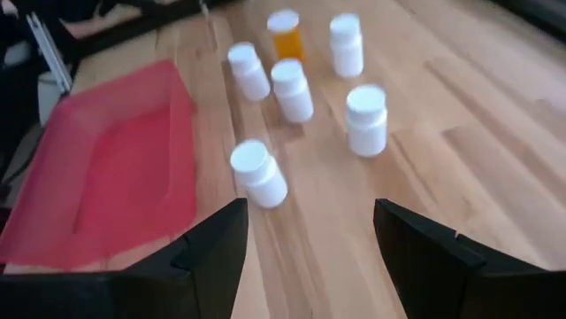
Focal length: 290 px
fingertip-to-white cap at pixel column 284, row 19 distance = 36.2 centimetres
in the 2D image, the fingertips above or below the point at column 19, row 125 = below
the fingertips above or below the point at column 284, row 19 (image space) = below
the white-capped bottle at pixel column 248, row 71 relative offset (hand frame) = 6.0 centimetres left / 3.2 centimetres up / 29.4 centimetres forward
